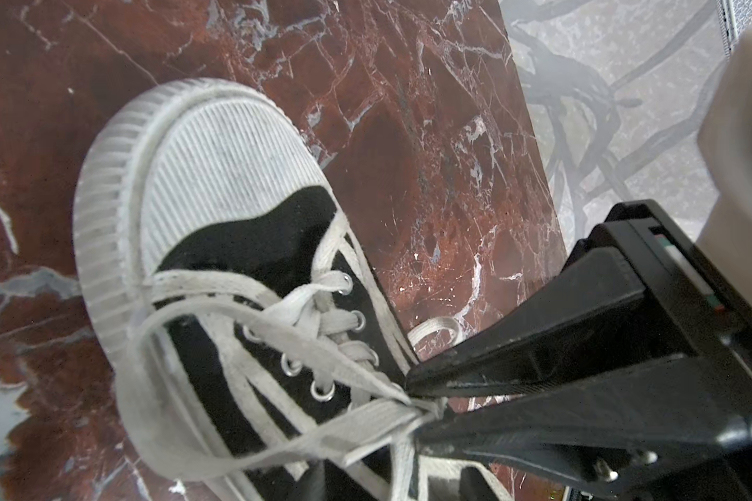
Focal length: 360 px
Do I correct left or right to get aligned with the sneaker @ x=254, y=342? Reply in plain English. Aligning the TCP with the sneaker @ x=254, y=342 requires a shift to the left.
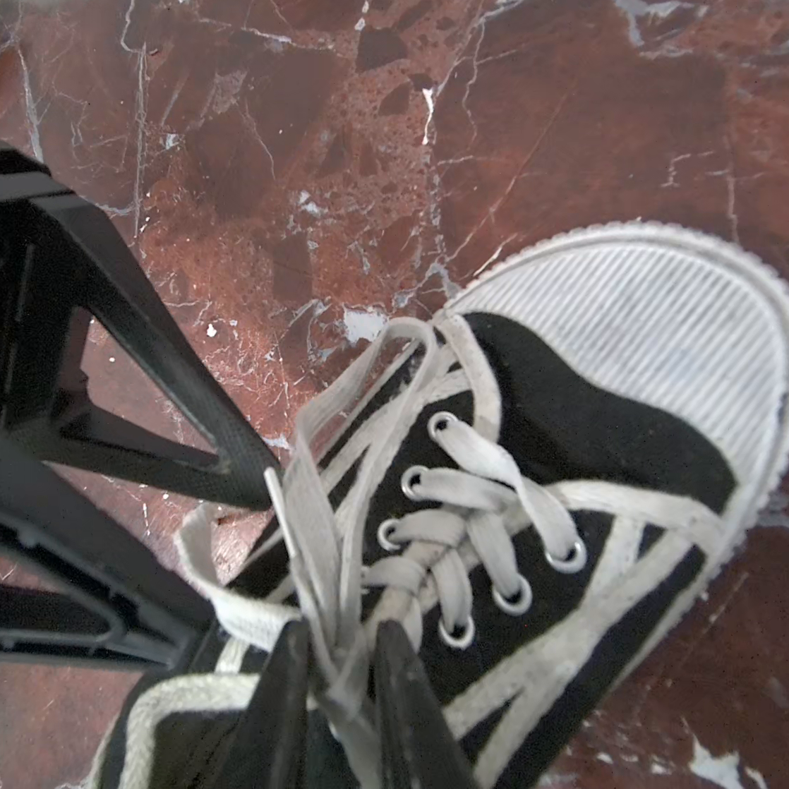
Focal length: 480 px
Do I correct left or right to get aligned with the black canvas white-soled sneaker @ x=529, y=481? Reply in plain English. Aligning the TCP with the black canvas white-soled sneaker @ x=529, y=481 requires a shift to the right.
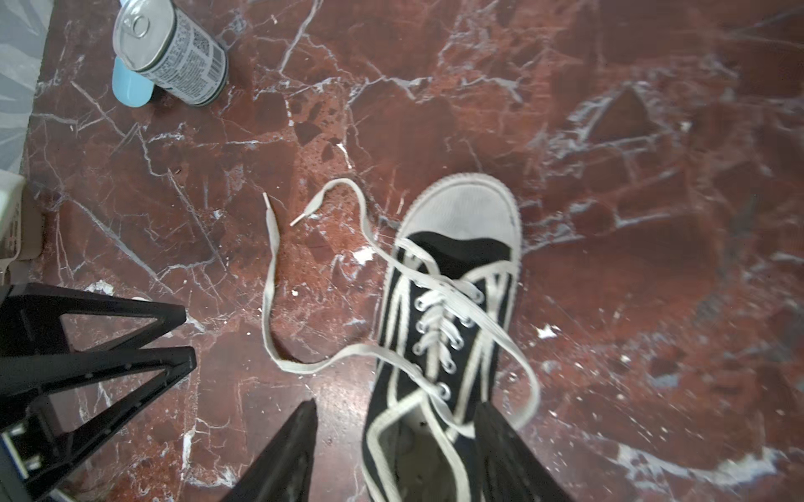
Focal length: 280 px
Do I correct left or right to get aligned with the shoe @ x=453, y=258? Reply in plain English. Aligning the TCP with the shoe @ x=453, y=258 requires a shift to the right.
